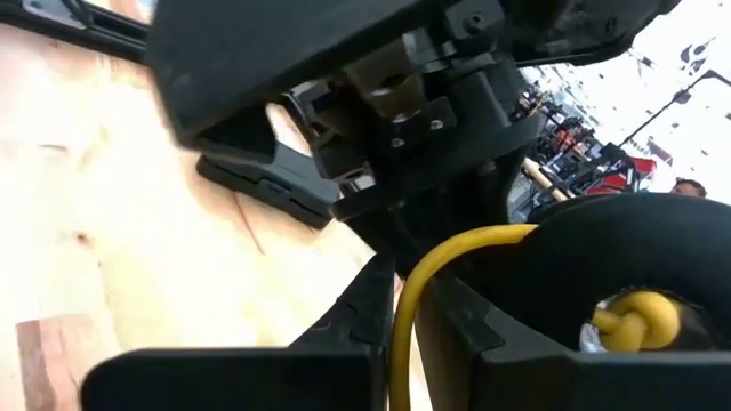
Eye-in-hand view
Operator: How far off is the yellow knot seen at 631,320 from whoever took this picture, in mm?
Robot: about 95 mm
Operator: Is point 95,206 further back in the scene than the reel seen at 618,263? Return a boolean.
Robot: true
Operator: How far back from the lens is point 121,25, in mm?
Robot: about 447 mm
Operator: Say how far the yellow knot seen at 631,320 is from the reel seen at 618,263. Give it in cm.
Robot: about 1.6 cm
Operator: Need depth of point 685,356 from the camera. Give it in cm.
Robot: about 3.6 cm
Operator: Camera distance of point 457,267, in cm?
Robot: about 11.6 cm
